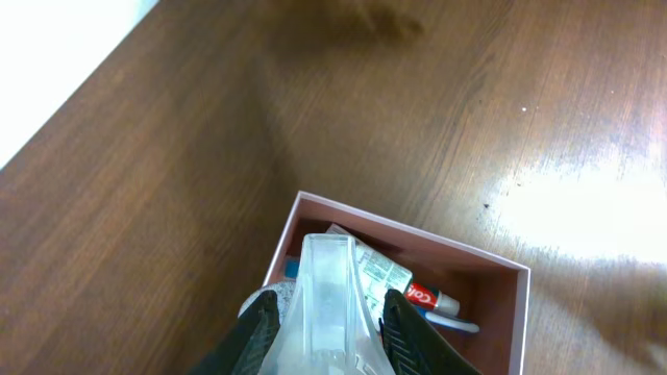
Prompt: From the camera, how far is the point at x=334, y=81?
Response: Roughly 41.5 centimetres.

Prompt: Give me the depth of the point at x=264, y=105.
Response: Roughly 39.6 centimetres.

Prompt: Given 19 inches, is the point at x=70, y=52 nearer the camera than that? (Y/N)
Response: Y.

